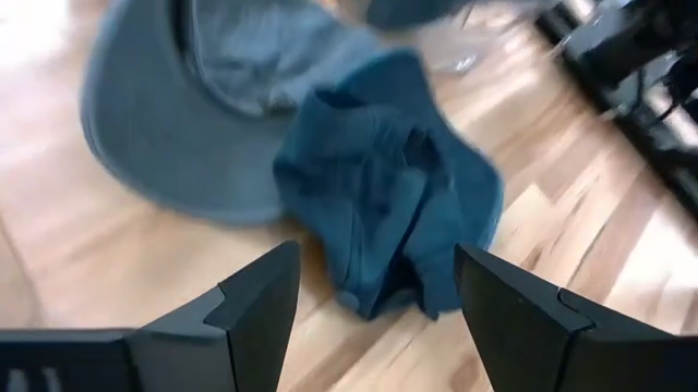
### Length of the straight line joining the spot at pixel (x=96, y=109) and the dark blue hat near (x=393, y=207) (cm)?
19.1 cm

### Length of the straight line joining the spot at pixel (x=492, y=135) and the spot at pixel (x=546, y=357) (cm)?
36.0 cm

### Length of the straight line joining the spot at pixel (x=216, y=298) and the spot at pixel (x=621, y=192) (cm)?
54.1 cm

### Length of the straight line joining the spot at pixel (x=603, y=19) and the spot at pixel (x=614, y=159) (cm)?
21.1 cm

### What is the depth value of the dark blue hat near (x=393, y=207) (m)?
0.261 m

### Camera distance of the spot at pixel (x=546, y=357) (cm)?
6.6 cm

